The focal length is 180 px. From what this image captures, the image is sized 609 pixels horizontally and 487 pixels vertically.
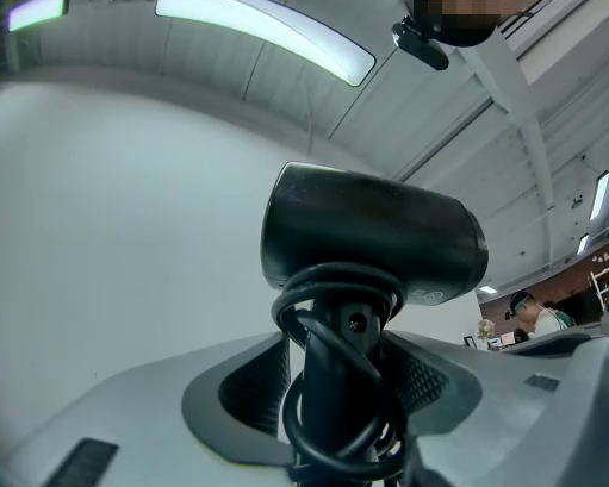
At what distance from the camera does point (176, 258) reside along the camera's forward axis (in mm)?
504

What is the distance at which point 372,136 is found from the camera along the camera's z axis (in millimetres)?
1179

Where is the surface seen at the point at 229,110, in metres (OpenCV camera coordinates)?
(-0.479, -0.798, 0.929)

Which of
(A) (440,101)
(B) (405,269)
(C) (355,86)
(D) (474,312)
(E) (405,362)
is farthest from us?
(D) (474,312)

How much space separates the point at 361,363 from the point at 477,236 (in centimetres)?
10.3

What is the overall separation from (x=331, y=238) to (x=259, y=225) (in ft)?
2.029

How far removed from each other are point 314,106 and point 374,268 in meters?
1.370

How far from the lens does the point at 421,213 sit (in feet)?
0.291

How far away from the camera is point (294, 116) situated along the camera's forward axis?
1.143 metres

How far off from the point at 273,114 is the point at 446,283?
4.593 ft

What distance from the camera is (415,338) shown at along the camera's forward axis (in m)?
0.081

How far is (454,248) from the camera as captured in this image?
82 millimetres

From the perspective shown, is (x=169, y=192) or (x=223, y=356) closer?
(x=223, y=356)

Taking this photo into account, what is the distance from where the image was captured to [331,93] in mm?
975

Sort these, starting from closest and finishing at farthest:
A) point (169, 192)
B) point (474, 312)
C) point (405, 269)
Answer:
point (405, 269), point (169, 192), point (474, 312)

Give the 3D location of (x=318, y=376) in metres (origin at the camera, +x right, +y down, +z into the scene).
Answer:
(0.005, 0.070, 0.081)

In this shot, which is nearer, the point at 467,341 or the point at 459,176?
the point at 467,341

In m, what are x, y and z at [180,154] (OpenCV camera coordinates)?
(-0.536, -0.373, 0.664)

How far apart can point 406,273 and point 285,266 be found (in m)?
0.069

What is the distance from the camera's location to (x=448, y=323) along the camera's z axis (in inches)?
35.75

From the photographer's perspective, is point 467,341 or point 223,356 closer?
point 223,356

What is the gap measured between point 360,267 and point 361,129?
1.419 metres

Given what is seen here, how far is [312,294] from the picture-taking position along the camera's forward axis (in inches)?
3.55
